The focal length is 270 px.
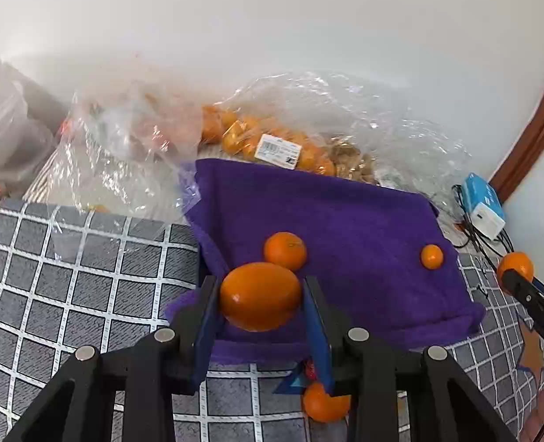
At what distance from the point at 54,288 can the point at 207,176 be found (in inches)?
7.64

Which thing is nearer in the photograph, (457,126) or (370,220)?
(370,220)

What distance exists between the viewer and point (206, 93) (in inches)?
15.33

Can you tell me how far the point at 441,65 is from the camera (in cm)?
35.8

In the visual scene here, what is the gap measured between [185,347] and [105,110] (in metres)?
0.29

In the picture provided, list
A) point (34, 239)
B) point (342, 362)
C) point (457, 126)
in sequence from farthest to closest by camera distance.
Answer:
point (457, 126)
point (34, 239)
point (342, 362)

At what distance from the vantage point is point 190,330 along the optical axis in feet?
0.26

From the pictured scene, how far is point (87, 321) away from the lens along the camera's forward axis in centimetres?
17.9

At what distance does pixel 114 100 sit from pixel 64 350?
0.27 m

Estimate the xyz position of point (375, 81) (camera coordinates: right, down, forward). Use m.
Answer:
(0.177, -0.233, 0.388)

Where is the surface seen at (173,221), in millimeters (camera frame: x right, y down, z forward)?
(-102, 0, 268)

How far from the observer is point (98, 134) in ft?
0.80

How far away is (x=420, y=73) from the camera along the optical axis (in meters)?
0.37

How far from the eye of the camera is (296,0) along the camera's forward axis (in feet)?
0.96

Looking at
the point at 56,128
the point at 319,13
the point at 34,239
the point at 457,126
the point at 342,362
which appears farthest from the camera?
the point at 457,126

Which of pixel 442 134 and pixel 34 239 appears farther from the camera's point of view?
pixel 442 134

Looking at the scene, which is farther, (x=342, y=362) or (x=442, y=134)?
(x=442, y=134)

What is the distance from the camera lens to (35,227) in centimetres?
19.7

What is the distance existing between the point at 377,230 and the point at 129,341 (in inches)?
12.51

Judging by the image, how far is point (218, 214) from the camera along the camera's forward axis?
274 millimetres

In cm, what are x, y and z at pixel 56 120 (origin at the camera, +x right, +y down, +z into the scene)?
(-41.9, -19.6, 37.5)

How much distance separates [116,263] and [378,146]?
1.312ft

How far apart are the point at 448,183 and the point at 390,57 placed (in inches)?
10.39
